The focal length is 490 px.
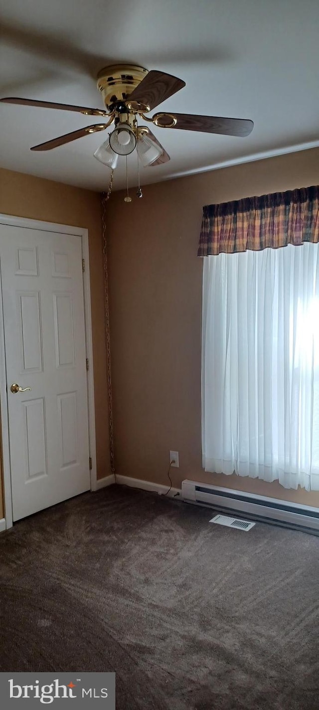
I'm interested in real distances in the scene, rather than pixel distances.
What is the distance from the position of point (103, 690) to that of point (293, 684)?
750mm

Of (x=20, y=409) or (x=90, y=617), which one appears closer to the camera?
(x=90, y=617)

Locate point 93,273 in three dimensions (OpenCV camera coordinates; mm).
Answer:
(-555, -683, 4105)

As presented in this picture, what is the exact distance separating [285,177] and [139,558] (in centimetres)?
258

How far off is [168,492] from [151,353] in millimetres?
1134

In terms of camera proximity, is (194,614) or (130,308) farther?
(130,308)

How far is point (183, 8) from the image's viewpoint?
1626mm

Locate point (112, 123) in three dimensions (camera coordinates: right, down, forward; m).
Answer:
(-0.23, -1.15, 2.42)

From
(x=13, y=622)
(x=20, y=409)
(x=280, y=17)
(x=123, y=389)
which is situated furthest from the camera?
(x=123, y=389)

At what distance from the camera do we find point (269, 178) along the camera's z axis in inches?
128

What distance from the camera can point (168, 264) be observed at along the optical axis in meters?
3.81

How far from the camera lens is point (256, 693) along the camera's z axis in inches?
74.5

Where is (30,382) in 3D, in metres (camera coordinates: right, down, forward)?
(-0.94, 0.20, 3.57)

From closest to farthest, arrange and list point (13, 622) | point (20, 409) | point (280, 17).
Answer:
point (280, 17)
point (13, 622)
point (20, 409)

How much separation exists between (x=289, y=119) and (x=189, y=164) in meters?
0.93

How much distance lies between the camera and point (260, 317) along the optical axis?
129 inches

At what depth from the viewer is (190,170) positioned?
3.53 meters

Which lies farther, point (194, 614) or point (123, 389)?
point (123, 389)

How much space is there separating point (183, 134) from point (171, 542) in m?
2.49

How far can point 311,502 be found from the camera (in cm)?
325

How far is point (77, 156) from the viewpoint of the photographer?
309 centimetres

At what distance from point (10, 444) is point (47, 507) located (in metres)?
0.65

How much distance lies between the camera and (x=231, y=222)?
3.35m
